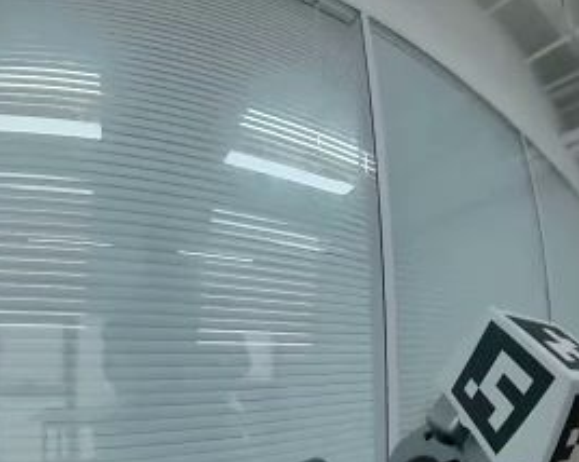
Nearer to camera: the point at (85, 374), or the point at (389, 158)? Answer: point at (85, 374)
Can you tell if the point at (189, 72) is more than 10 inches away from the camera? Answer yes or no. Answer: yes
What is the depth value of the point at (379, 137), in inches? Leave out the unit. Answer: 37.1
